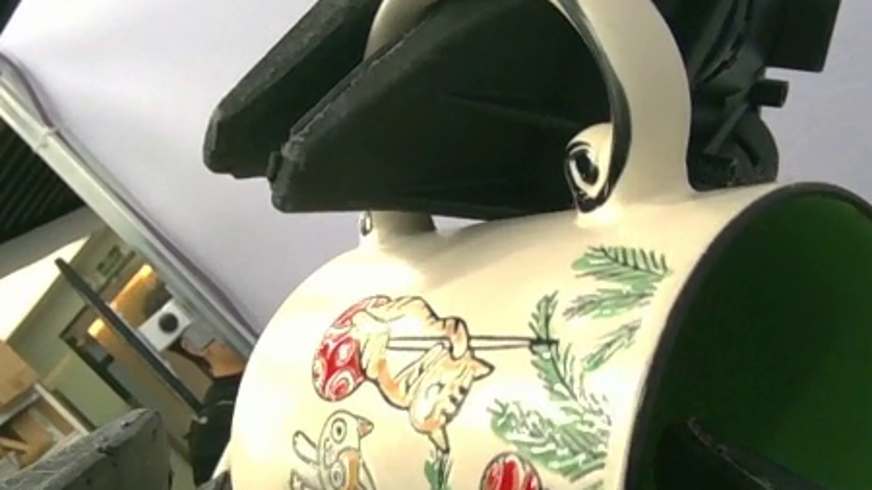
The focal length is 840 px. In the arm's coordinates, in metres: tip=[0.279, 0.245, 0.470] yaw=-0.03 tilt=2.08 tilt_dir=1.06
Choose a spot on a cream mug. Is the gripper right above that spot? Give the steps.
Cream mug: pixel (481, 365)
Where the gripper would land: (410, 429)
Offset right in the picture ≈ 0.020 m
Offset up in the picture ≈ -0.023 m (measured parallel to the ground, though from here the point appears above the landing spot)
Picture right, in the arm's axes = (cos(yaw), sin(yaw)) = (cos(-0.03), sin(-0.03)) = (1.000, -0.030)
Picture up, in the arm's axes = (-sin(yaw), cos(yaw)) = (0.030, 1.000)
Move = offset right · picture right + offset up · picture up = 0.020 · (1.000, -0.030) + (-0.023) · (0.030, 1.000) = (0.019, -0.024) m
New position = tip + move = (0.279, 0.245) + (0.019, -0.024) = (0.298, 0.221) m
Length of the move = √(0.019² + (-0.024)²) = 0.031 m
Lined up (within 0.02 m)? 0.031 ≥ 0.02, so no
